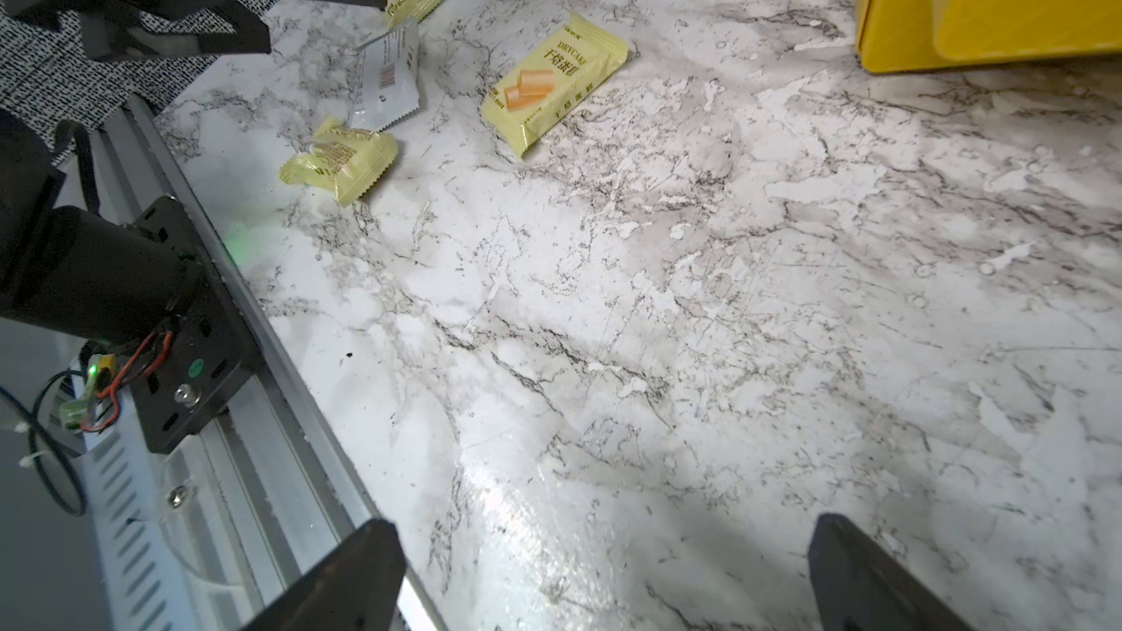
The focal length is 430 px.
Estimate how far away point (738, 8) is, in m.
0.260
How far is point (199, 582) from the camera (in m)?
0.207
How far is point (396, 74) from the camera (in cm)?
30.7
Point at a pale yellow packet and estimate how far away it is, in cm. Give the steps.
Pixel: (570, 64)
Edge pixels: (498, 130), (605, 31)
Size in pixels = √((605 − 498)² + (130 − 31)²) = 146 px
Actual size ≈ 8.5 cm
Distance = focal length × actual size / size in pixels = 430 × 8.5 / 146 = 25.0 cm
